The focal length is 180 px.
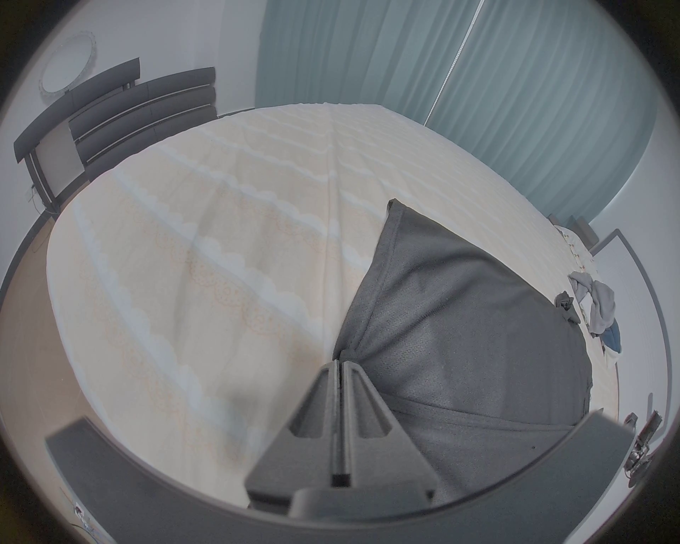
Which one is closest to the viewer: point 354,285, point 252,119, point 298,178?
point 354,285

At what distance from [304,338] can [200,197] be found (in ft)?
0.567

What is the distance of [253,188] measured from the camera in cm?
17.5

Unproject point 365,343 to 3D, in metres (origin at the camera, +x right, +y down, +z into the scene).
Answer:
(0.017, 0.046, 0.115)

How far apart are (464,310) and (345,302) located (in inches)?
4.44

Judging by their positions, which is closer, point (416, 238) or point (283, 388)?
point (283, 388)

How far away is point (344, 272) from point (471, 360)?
129 mm

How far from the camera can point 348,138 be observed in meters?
0.326

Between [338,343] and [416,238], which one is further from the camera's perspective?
[416,238]

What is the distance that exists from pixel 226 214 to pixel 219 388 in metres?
0.139

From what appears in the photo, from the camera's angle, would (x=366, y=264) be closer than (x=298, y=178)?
Yes

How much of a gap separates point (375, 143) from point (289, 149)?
211mm

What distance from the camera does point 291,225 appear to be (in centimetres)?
15.8

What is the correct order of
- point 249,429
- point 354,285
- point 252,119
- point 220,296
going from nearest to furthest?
point 249,429
point 220,296
point 354,285
point 252,119

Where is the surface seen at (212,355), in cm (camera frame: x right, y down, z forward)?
(-7.5, 4.9, 9.0)

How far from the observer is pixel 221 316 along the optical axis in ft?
0.337

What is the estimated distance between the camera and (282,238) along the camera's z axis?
0.485 feet

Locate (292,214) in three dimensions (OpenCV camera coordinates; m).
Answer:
(-0.044, -0.055, 0.167)

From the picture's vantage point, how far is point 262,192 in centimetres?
17.4

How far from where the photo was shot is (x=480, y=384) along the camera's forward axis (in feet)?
0.362

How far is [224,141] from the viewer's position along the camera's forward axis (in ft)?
0.727

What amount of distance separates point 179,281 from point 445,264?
23.0 cm

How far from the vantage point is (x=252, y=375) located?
0.298 ft
